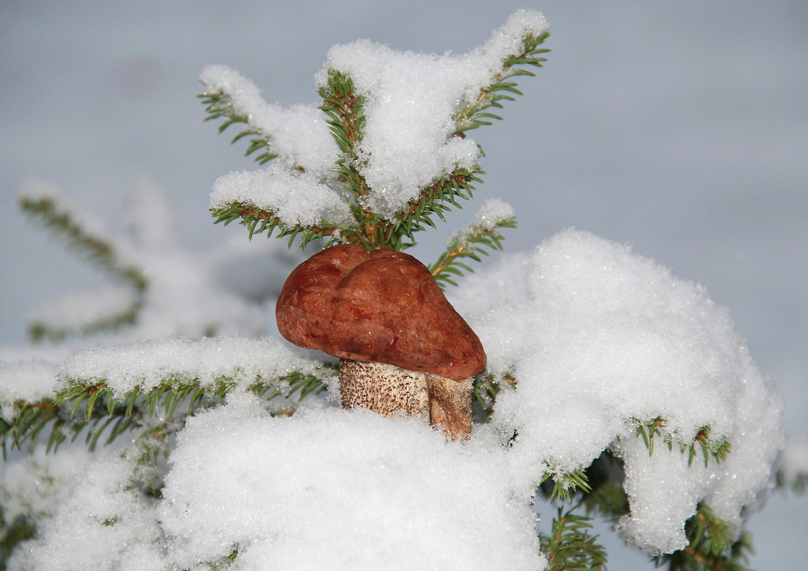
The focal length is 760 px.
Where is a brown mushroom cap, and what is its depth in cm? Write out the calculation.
Location: (377, 312)
Edge pixels: (285, 283), (484, 351)
Span in pixels = √((484 - 285)² + (351 - 283)²) = 210 px
Real span ≈ 7.6 cm
Distance = focal length × real span / span in pixels = 760 × 7.6 / 210 = 27.5 cm
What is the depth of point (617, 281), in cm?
35.5
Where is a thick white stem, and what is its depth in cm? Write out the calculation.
Location: (407, 395)
Edge pixels: (339, 376), (470, 410)
Span in pixels = √((470 - 339)² + (410 - 376)²) = 135 px
Real span ≈ 5.4 cm
Distance = focal length × real span / span in pixels = 760 × 5.4 / 135 = 30.4 cm
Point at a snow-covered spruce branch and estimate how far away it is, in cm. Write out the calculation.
Location: (375, 143)
Edge pixels: (213, 206), (543, 58)
Span in pixels = √((543 - 213)² + (206 - 58)²) = 362 px
Real span ≈ 15.0 cm
Distance = focal length × real span / span in pixels = 760 × 15.0 / 362 = 31.5 cm
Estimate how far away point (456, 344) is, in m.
0.278
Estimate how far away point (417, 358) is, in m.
0.273
